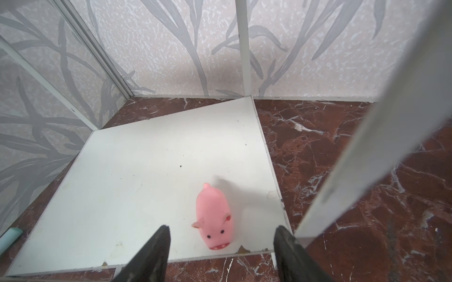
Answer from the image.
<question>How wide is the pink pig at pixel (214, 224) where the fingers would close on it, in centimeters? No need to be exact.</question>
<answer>Something like 3cm.</answer>
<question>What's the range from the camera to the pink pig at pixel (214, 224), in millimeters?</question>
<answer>The camera is 126mm from the pink pig at pixel (214, 224).</answer>
